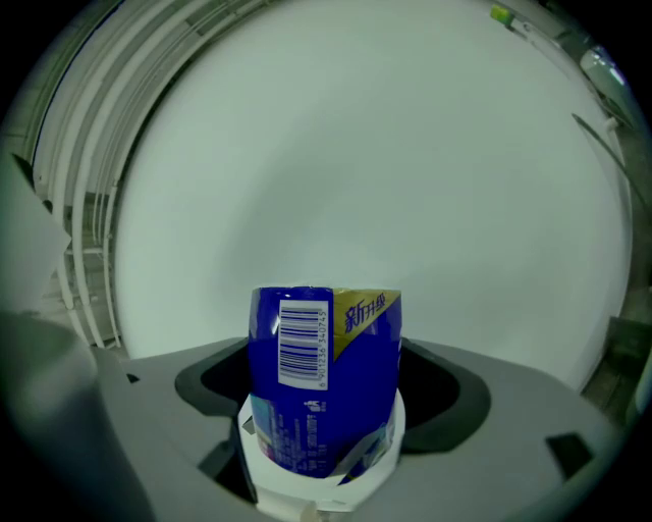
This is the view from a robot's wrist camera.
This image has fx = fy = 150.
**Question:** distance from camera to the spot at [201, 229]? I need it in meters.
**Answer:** 0.235

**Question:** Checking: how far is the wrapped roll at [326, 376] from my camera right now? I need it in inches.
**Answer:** 2.6

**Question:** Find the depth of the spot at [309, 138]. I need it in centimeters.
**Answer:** 17.1

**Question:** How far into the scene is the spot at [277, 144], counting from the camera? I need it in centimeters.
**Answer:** 18.4

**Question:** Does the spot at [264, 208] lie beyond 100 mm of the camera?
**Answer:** Yes.

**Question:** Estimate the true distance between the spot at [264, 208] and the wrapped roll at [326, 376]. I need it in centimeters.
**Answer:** 20.0

